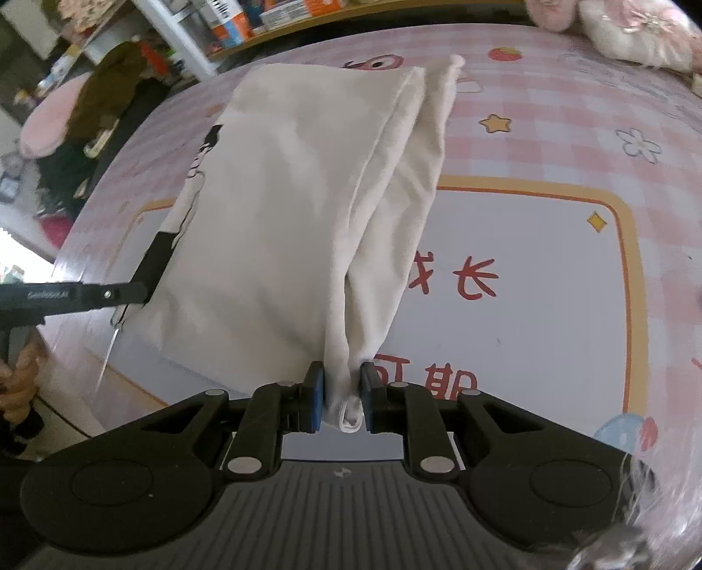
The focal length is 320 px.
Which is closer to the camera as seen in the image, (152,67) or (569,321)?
(569,321)

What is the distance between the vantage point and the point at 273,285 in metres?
0.176

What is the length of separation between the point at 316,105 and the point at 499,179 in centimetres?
15.2

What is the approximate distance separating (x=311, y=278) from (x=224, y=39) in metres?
0.585

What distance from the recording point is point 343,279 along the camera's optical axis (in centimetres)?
15.9

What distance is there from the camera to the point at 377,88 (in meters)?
0.223

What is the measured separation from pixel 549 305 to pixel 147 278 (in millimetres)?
283

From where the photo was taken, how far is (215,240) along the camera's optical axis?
0.697ft

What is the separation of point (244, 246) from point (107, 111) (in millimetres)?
691

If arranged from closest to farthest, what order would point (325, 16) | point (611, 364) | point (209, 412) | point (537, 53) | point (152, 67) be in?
1. point (209, 412)
2. point (611, 364)
3. point (537, 53)
4. point (325, 16)
5. point (152, 67)

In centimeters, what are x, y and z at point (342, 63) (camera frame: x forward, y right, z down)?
(34.3, 0.5, -29.0)

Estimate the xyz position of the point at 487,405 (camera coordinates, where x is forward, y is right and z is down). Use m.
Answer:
(0.078, 0.040, 0.030)

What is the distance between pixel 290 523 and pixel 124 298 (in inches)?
9.38

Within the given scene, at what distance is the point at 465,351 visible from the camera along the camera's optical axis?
15.8 centimetres

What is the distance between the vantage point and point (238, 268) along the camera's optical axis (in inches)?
7.58

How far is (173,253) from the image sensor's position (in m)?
0.232

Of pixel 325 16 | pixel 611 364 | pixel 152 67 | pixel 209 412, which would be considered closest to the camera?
pixel 209 412

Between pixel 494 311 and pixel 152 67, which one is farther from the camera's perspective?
pixel 152 67

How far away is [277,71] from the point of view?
0.283 metres

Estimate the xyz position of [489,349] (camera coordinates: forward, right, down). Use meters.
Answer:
(0.154, 0.077, 0.029)

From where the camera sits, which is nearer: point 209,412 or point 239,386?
point 209,412

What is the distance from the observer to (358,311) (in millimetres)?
152

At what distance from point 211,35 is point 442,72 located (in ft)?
1.852
